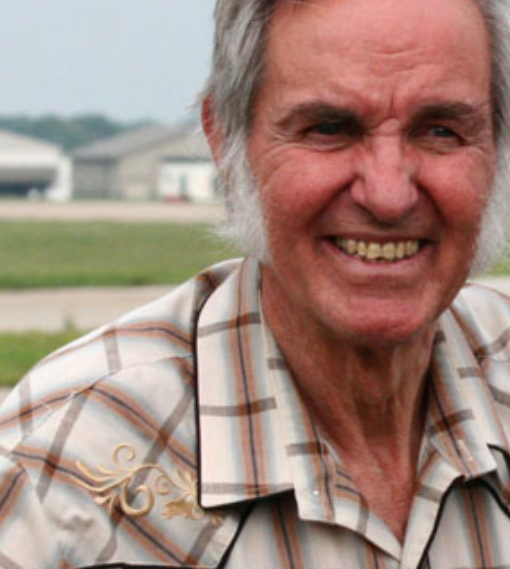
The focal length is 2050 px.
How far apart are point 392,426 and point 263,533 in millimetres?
239

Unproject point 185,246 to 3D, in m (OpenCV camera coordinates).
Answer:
(-1.41, -0.77, 42.07)

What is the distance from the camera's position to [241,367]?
2008 mm

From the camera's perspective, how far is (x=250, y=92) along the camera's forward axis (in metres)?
1.98

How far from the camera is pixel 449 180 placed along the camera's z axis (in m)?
1.99

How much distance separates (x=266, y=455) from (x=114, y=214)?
7151cm

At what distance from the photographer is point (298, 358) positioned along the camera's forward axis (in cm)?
204

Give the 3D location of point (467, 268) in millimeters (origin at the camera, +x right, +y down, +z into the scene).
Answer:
(213, -16, 2042)

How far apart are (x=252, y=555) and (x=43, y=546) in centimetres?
20

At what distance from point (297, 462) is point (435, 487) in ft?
0.47

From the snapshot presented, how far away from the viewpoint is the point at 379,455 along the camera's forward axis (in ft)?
6.72

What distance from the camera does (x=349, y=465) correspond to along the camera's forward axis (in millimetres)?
2013

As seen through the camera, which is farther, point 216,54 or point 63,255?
point 63,255

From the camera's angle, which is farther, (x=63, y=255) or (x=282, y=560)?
(x=63, y=255)

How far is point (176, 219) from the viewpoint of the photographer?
64.3 metres

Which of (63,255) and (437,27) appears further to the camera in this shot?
(63,255)

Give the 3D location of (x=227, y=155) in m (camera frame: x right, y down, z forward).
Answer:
(-0.03, -0.13, 2.05)

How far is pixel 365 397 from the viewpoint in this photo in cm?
205

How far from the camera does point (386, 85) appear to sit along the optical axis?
6.28ft

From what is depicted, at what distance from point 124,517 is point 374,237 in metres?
0.37

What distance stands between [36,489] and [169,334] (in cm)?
28
